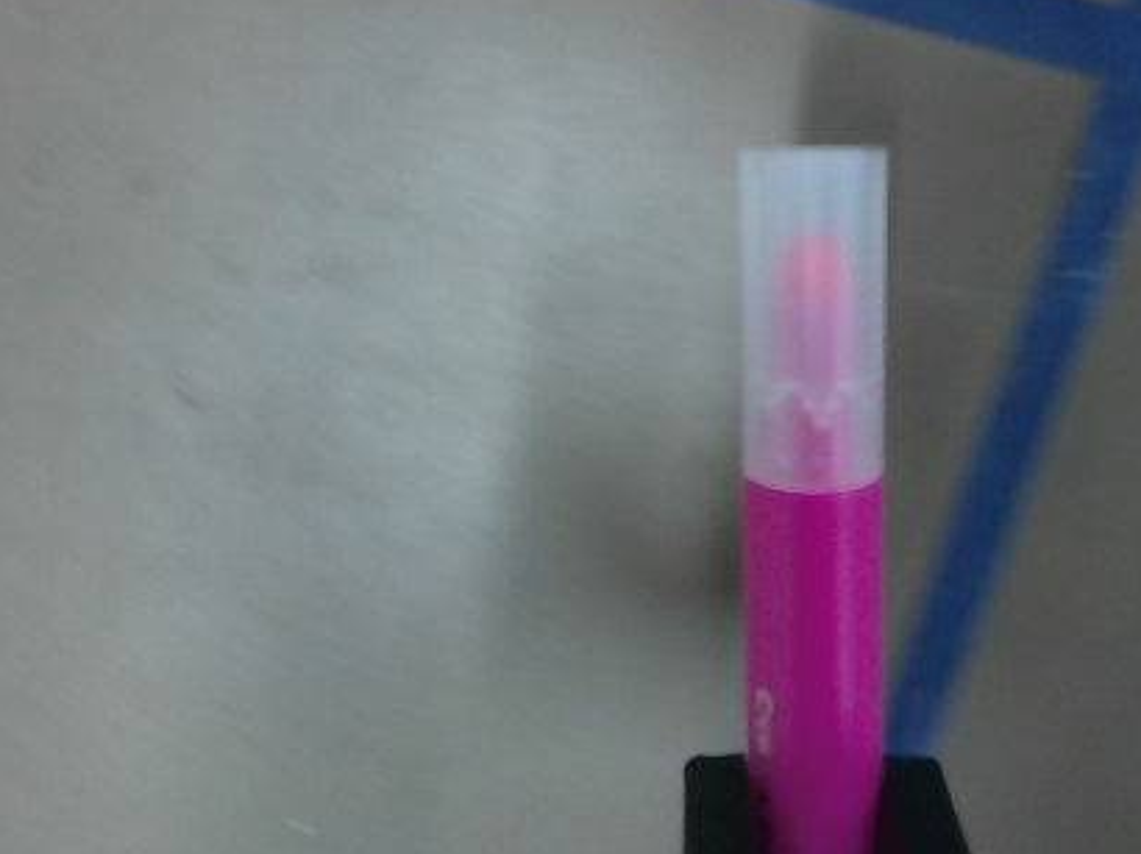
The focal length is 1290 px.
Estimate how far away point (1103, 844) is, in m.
0.20
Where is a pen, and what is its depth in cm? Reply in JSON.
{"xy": [811, 201], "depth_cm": 13.4}
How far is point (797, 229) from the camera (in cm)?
13.5
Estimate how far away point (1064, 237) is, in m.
0.18
